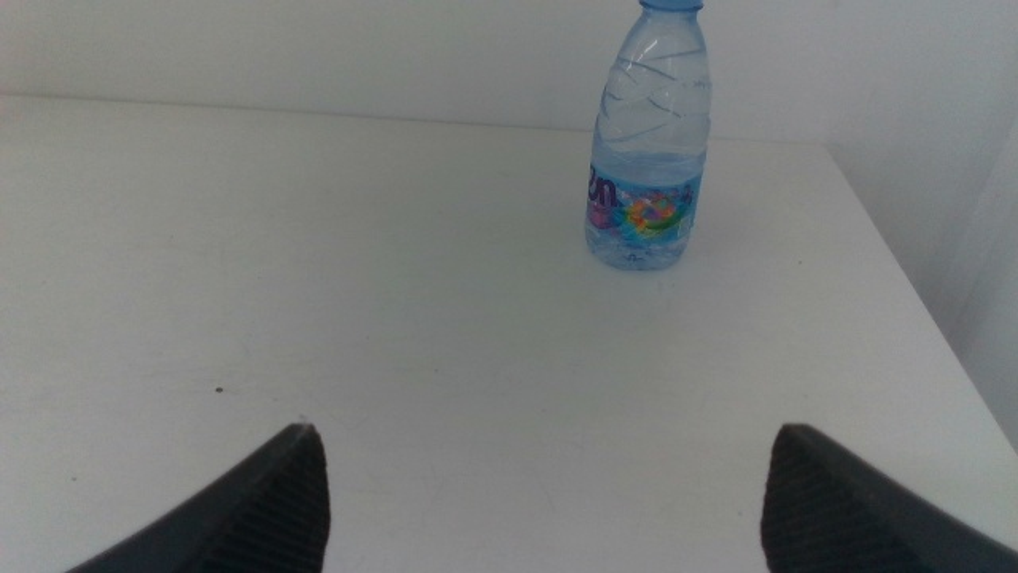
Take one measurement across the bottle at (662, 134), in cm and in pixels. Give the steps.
Real size ≈ 6.3 cm
Endpoints: (595, 126), (707, 140)
Size in pixels = √((707 - 595)² + (140 - 126)²) = 113 px
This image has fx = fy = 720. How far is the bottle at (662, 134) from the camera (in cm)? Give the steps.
Depth = focal length × real size / size in pixels = 720 × 6.3 / 113 = 40.1 cm
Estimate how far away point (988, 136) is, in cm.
59.8
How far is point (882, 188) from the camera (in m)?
0.634
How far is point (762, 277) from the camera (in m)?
0.446
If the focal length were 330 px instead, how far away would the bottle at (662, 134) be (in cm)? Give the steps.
Depth = focal length × real size / size in pixels = 330 × 6.3 / 113 = 18.4 cm
